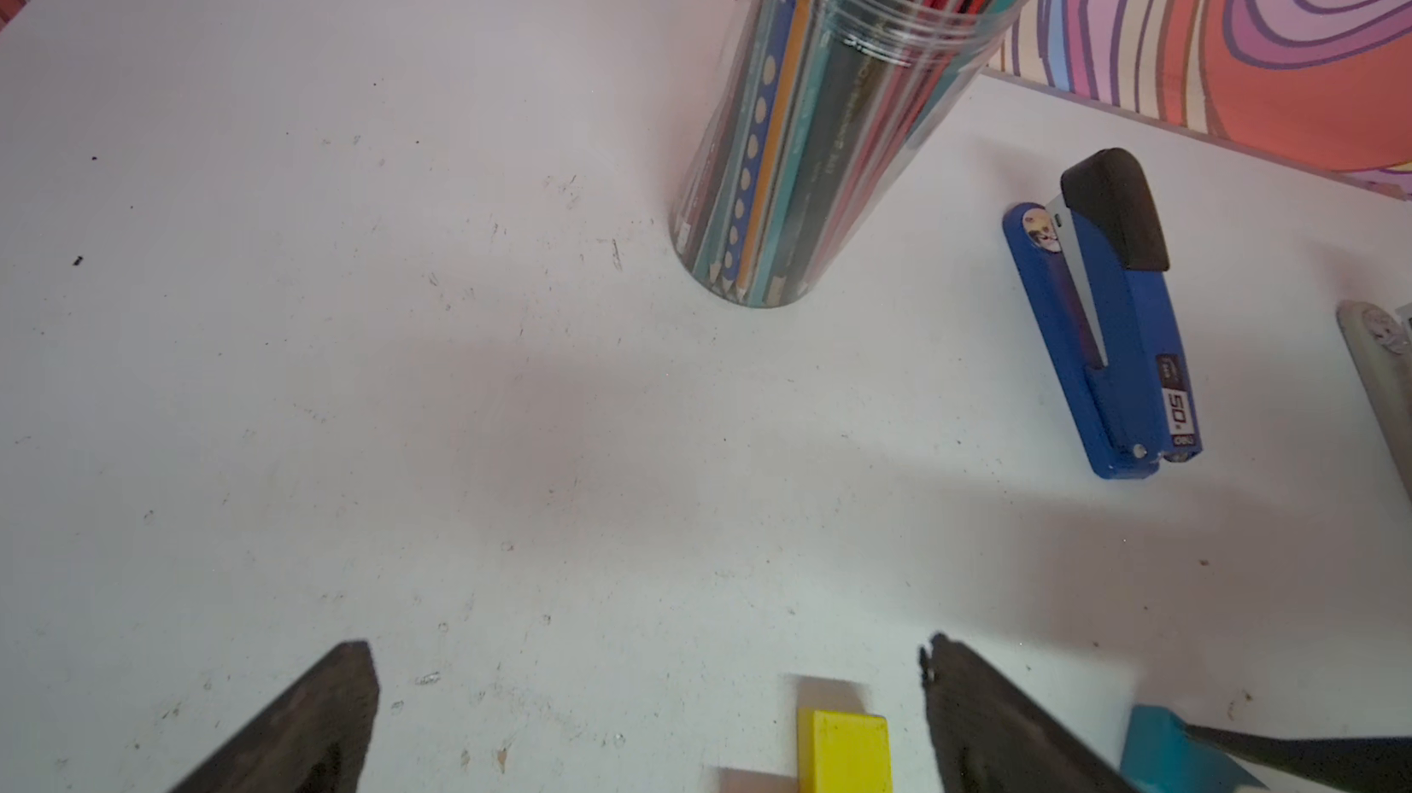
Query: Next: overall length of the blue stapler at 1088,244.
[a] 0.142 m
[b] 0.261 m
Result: a
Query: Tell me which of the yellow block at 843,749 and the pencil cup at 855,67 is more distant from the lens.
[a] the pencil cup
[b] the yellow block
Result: b
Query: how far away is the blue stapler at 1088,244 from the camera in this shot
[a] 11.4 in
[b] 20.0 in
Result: a
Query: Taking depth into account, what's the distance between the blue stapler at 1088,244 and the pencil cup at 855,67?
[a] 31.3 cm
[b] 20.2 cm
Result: b
